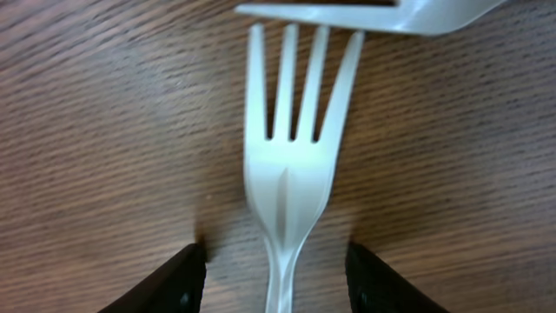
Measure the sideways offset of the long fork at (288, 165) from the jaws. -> 4 millimeters to the right
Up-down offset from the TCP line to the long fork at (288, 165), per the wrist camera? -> 34 millimeters up
